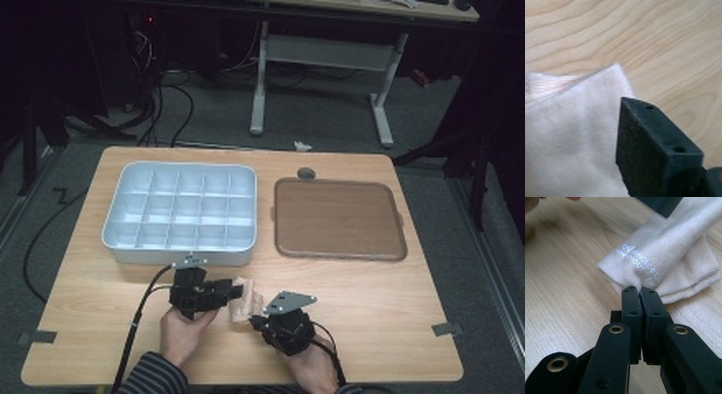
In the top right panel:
[request] the depth at the cream knitted sock at column 578, row 175?
A: 10.2 cm
B: 6.1 cm
C: 17.3 cm
[reply] A
[request] Which one is closer up, pixel column 639, row 31 or pixel column 562, row 74?
A: pixel column 562, row 74
B: pixel column 639, row 31
[reply] A
[request] Find the depth of pixel column 677, row 94.
A: 46.9 cm
B: 87.5 cm
C: 163.2 cm
D: 25.2 cm
[reply] D
[request] What depth would a depth sensor at the camera report for pixel column 628, row 175?
A: 5.3 cm
B: 8.9 cm
[reply] B
